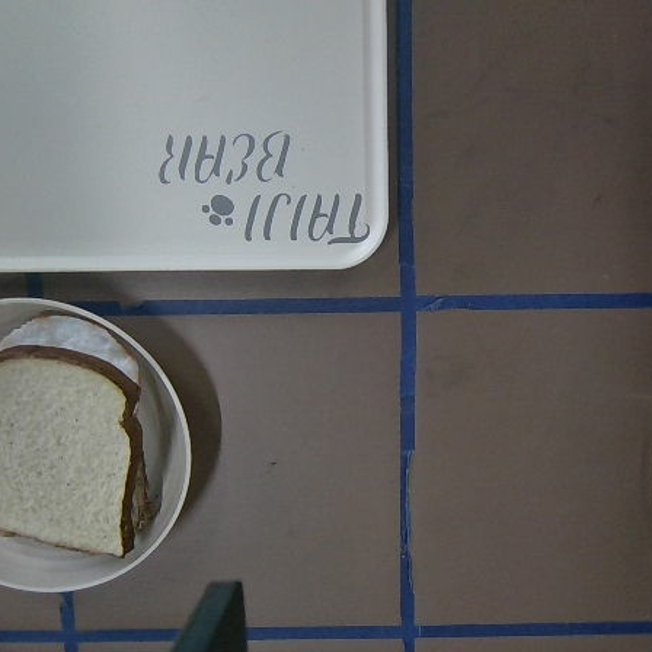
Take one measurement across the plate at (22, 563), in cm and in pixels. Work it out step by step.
Real size ≈ 19.6 cm
Opposite edges: (58, 303), (58, 591)
Size in the image = 591 - 303 = 288 px
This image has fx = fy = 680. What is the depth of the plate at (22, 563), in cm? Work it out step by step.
Depth = focal length × real size / size in the image = 680 × 19.6 / 288 = 46.3 cm
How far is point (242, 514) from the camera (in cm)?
47.3
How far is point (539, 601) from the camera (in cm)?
48.4
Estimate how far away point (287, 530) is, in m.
0.474
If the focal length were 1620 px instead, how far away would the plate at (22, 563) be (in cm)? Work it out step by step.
Depth = focal length × real size / size in the image = 1620 × 19.6 / 288 = 110.3 cm
